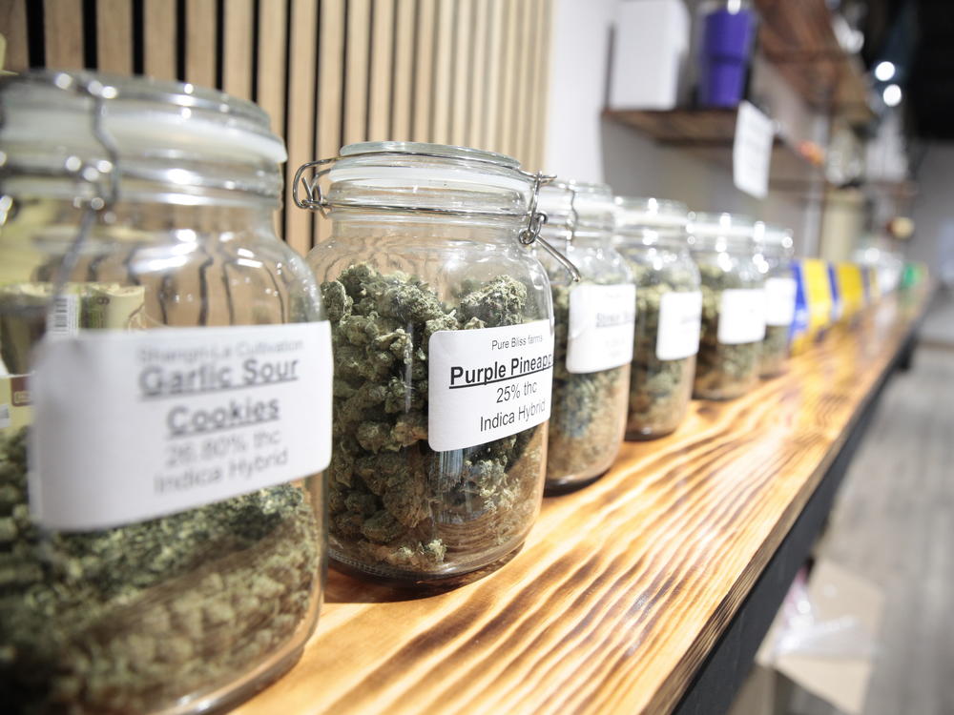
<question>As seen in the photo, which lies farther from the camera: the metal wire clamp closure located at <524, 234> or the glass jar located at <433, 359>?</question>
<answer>The metal wire clamp closure.</answer>
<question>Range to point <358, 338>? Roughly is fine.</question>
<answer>0.40 m.</answer>
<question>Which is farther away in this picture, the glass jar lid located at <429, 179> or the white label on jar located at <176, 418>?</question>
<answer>The glass jar lid.</answer>
